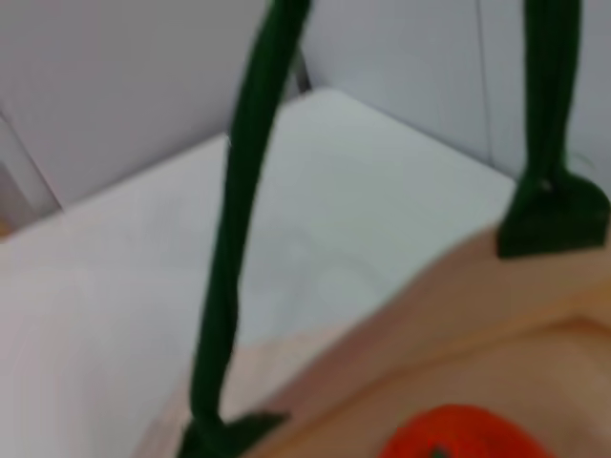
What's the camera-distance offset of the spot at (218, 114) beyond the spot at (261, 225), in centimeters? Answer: approximately 21 cm
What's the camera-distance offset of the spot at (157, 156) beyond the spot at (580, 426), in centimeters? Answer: approximately 45 cm
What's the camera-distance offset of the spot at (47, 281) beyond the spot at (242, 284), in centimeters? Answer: approximately 8 cm
